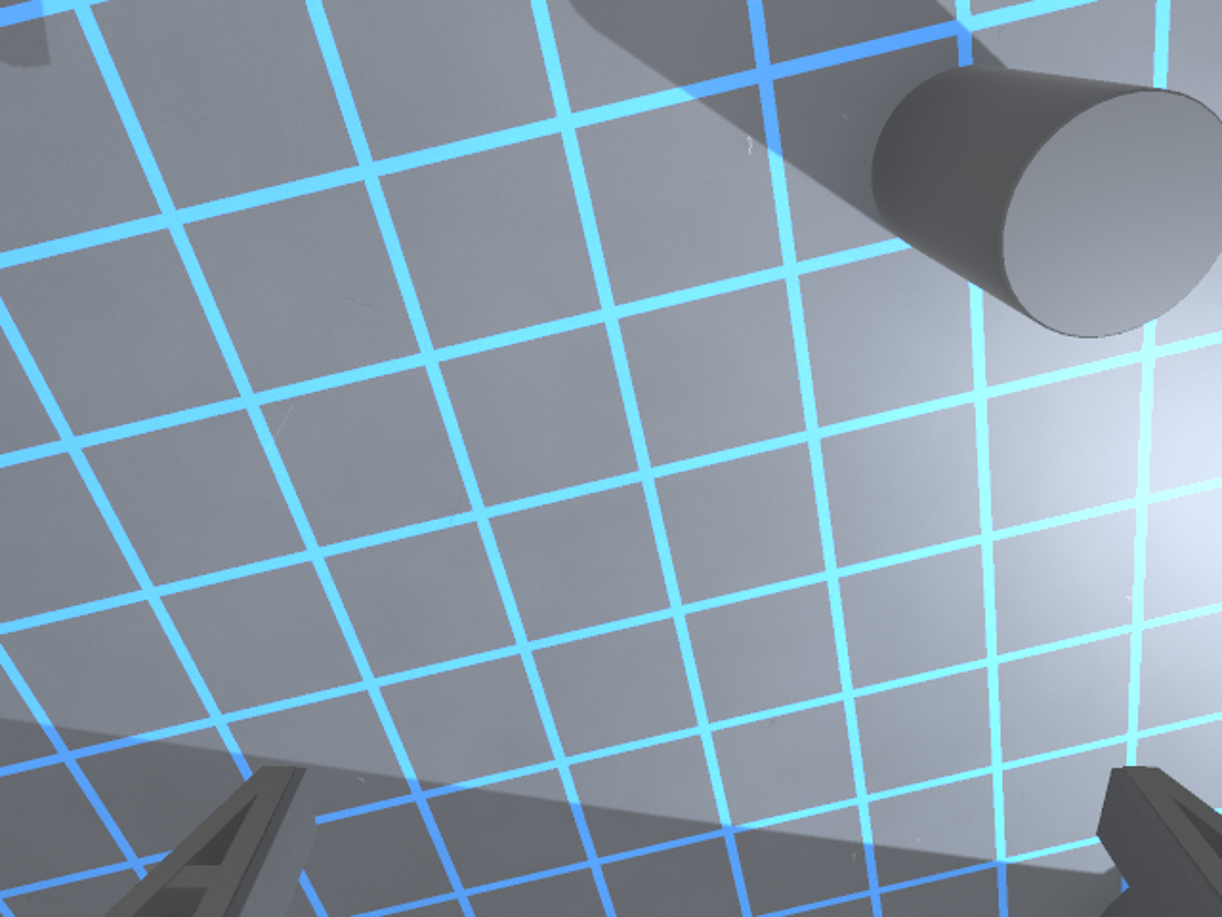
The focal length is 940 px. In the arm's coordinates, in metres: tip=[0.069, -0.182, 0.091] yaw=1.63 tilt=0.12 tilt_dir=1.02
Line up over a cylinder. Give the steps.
Cylinder: at (1056, 191)
Where the gripper would land: (616, 428)
Error right in the image: about 0.059 m
Error up in the image: about 0.059 m
Image right, in the arm's axes = (cos(yaw), sin(yaw)) = (cos(1.63), sin(1.63)) = (-0.059, 0.998)
Image up, in the arm's axes = (-sin(yaw), cos(yaw)) = (-0.998, -0.059)
Move = error right * image right + error up * image up = 0.059 * (-0.059, 0.998) + 0.059 * (-0.998, -0.059) = (-0.062, 0.055) m
Target = tip + move = (0.069, -0.182) + (-0.062, 0.055) = (0.007, -0.127) m
Length of the move = sqrt((-0.062)^2 + 0.055^2) = 0.083 m
Lined up before the move (within 0.02 m)? 0.083 >= 0.02, so no
